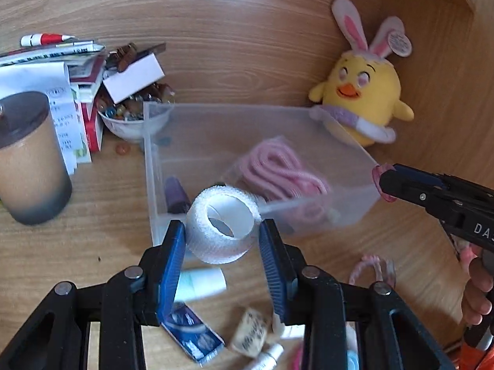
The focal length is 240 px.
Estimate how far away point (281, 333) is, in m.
0.163
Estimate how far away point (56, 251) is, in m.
0.182
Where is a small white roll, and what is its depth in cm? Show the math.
Position in the image: (228, 207)
Edge pixels: (213, 263), (231, 187)
Size in pixels = sqrt((231 - 213)**2 + (263 - 187)**2) = 78 px
Real size ~ 4.2 cm
Distance from the camera = focal length * real size / size in pixels = 240 * 4.2 / 78 = 12.9 cm
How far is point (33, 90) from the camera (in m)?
0.177
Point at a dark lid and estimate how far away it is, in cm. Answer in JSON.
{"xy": [33, 109], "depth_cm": 15.5}
